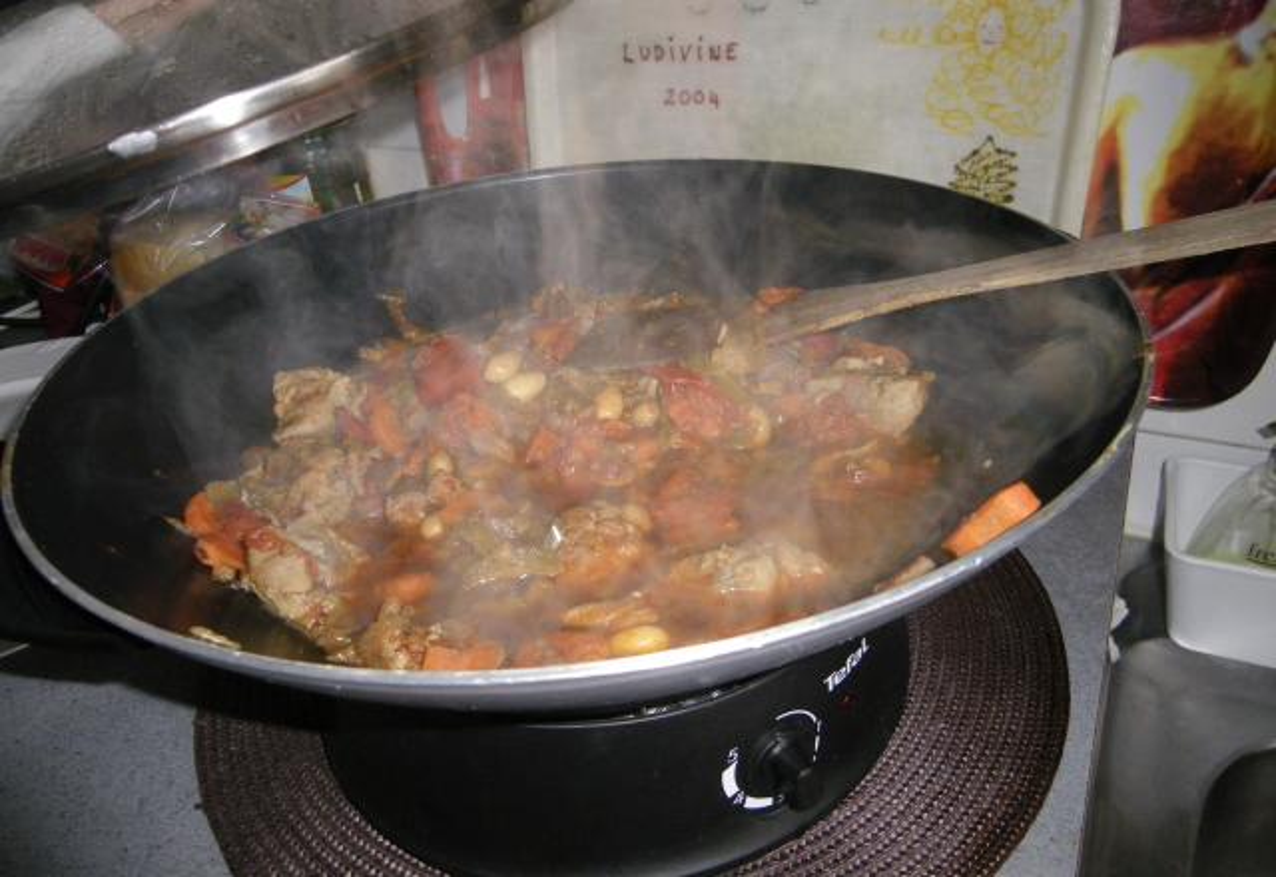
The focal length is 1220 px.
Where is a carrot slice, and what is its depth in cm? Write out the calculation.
Location: (993, 519)
Endpoints: (948, 551), (1031, 491)
Size in pixels = √((1031 − 948)² + (551 − 491)²) = 102 px
Actual size ≈ 3.1 cm
Depth = focal length × actual size ÷ size in pixels = 1220 × 3.1 ÷ 102 = 37.1 cm
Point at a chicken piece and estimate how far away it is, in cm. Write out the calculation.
Location: (740, 586)
Endpoints: (652, 602), (830, 571)
Size in pixels = √((830 − 652)² + (602 − 571)²) = 181 px
Actual size ≈ 5.9 cm
Depth = focal length × actual size ÷ size in pixels = 1220 × 5.9 ÷ 181 = 39.8 cm
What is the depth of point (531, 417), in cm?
49.2
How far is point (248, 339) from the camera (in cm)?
47.3
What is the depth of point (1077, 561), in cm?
48.5
